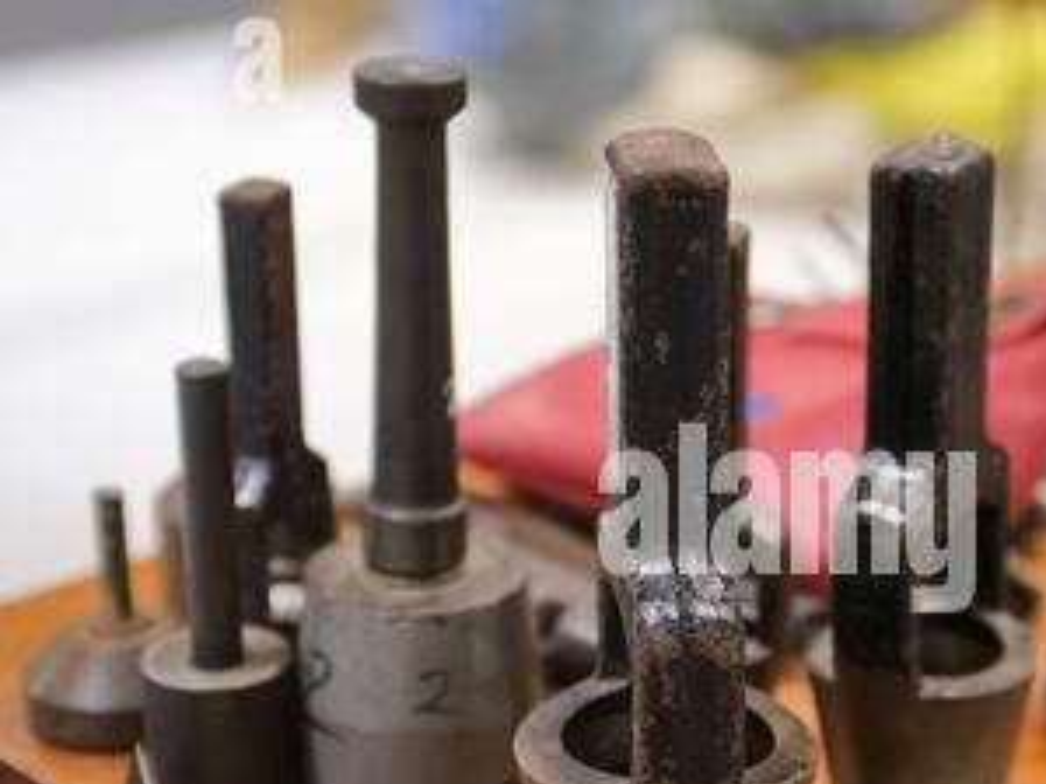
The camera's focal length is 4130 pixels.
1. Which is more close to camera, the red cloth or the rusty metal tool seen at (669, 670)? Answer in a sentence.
Pretty sure it's the rusty metal tool.
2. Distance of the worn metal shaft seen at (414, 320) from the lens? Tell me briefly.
Around 78.7 cm.
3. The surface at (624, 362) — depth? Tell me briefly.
Estimated at 72.6 cm.
